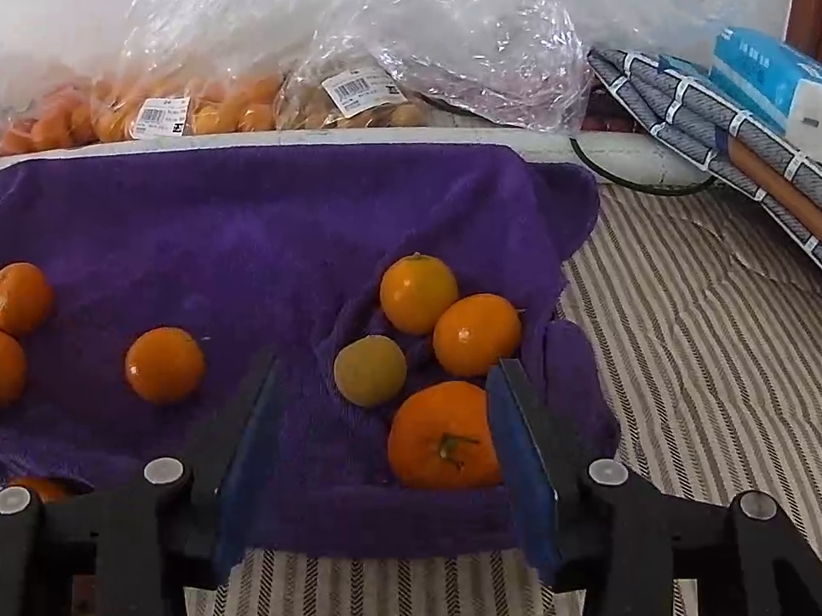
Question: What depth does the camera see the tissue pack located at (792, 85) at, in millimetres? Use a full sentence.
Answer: Looking through the camera, the tissue pack located at (792, 85) is about 259 mm away.

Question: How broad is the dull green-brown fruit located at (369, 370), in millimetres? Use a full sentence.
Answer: To fit around the dull green-brown fruit located at (369, 370), the fingers should spread 28 mm.

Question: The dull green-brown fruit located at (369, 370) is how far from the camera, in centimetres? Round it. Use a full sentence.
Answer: The dull green-brown fruit located at (369, 370) appears at a camera distance of 19 cm.

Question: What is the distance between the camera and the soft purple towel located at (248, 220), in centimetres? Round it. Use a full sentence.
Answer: In camera coordinates, the soft purple towel located at (248, 220) has a depth of 29 cm.

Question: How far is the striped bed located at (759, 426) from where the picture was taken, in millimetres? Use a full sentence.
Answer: From where the picture was taken, the striped bed located at (759, 426) is about 176 mm away.

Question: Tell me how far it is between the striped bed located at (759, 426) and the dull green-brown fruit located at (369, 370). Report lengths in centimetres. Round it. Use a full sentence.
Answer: Measured point to point, the striped bed located at (759, 426) and the dull green-brown fruit located at (369, 370) are 17 cm apart.

